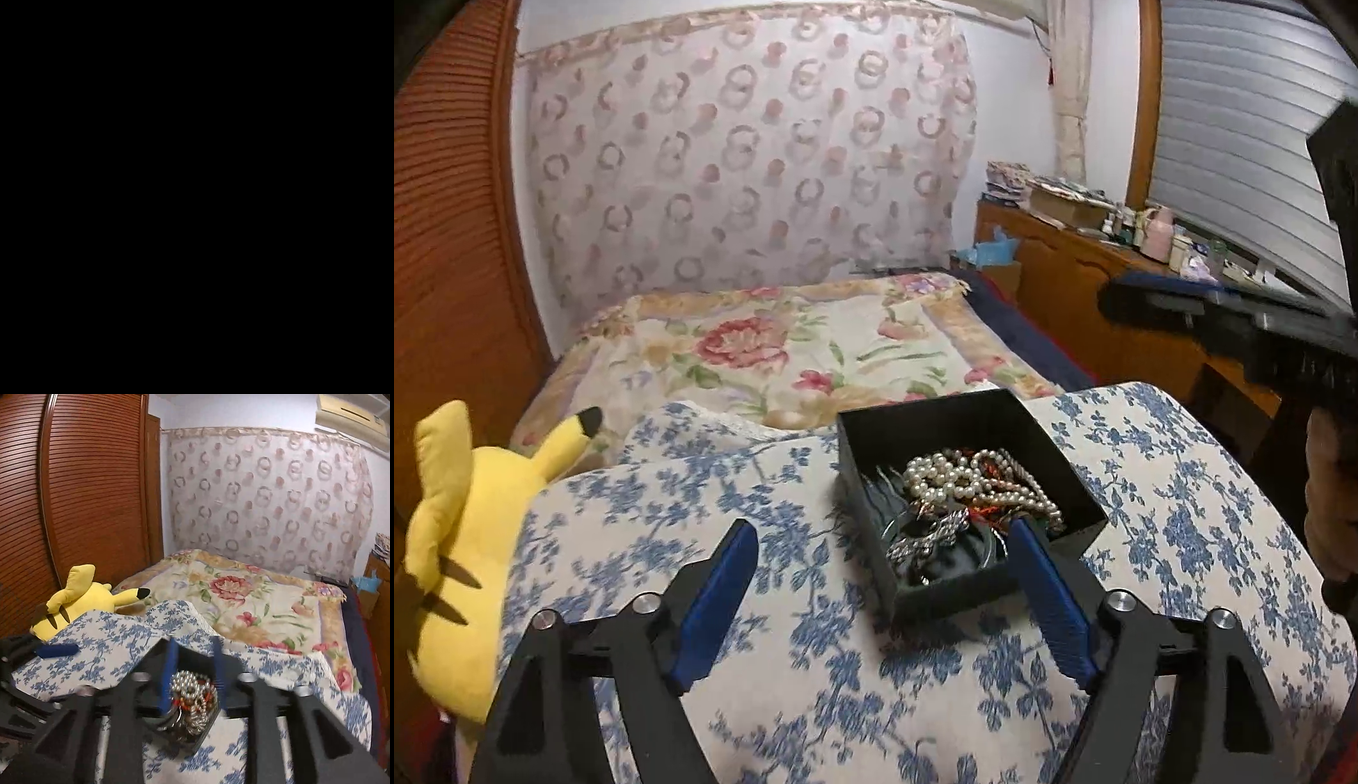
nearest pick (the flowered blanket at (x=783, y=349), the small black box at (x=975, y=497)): the small black box
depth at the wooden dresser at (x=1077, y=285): 1.50 m
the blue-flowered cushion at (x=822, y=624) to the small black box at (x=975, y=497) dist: 0.13 m
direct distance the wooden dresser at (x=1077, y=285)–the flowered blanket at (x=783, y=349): 1.27 m
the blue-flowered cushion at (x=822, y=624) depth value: 0.19 m
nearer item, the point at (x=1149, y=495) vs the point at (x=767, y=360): the point at (x=1149, y=495)
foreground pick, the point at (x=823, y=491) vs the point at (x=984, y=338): the point at (x=823, y=491)
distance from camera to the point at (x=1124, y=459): 0.30 m
